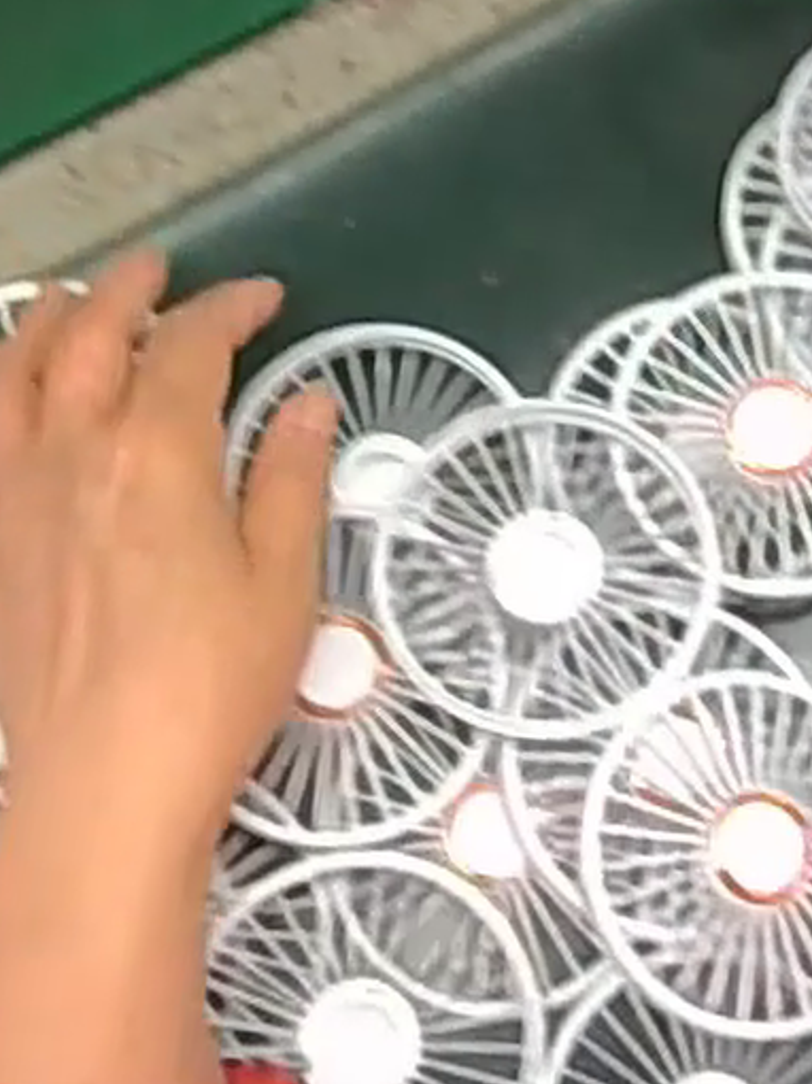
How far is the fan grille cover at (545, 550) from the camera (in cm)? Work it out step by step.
Edge pixels: (370, 570), (720, 570)
Actual size ≈ 9.3 cm
Size in pixels = 720 - 370 = 350 px
Focal length ≈ 1630 px
Depth = focal length · actual size / size in pixels = 1630 · 9.3 / 350 = 43.3 cm
